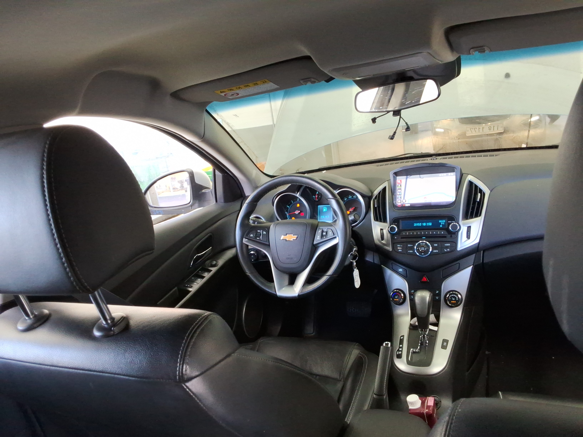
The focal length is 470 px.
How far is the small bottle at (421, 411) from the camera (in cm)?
118.5
